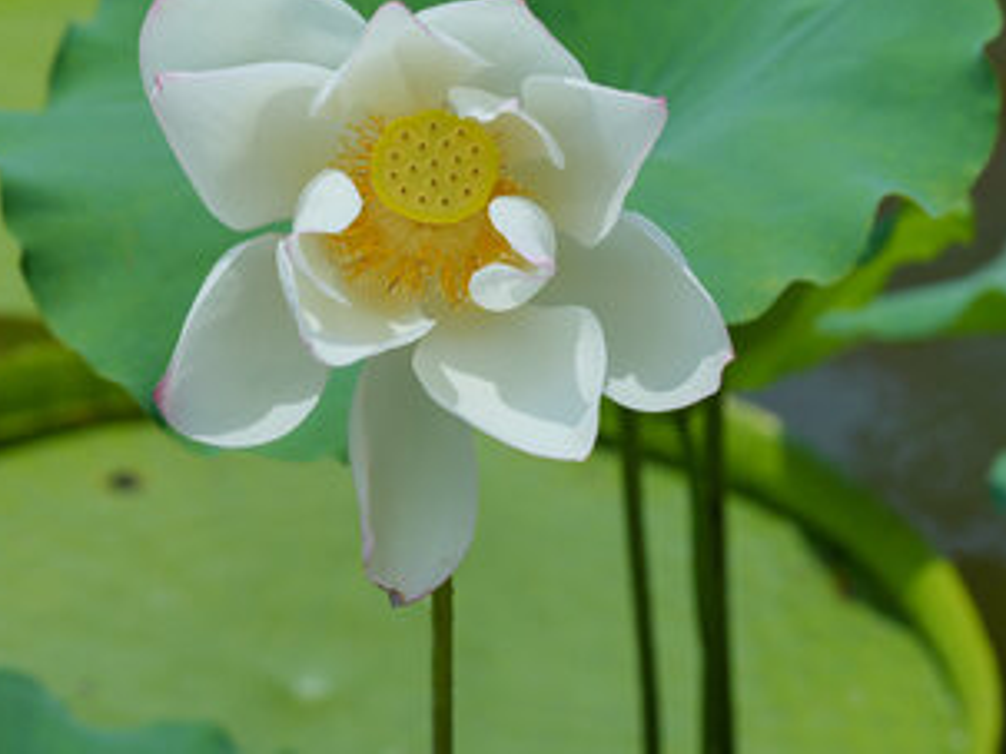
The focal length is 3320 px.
**width of the yellow seed pod? Give it in cm.**
Roughly 3.0 centimetres.

**How far into the scene is the white lotus petal seen at column 410, row 483, counting from the camera? Give it in cm.**
Roughly 78.2 centimetres.

**How far into the scene is the lotus flower, counting from the camera? Give it in cm.**
Roughly 79.4 centimetres.

